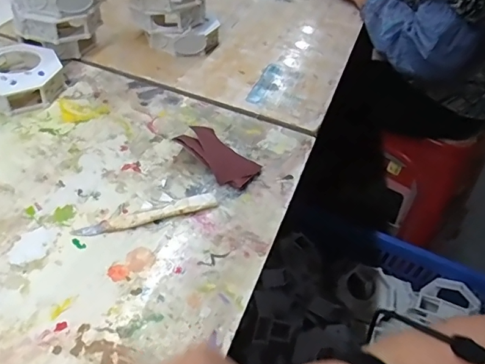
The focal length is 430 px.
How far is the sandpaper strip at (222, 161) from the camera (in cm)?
50.5
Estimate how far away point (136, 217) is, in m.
0.437
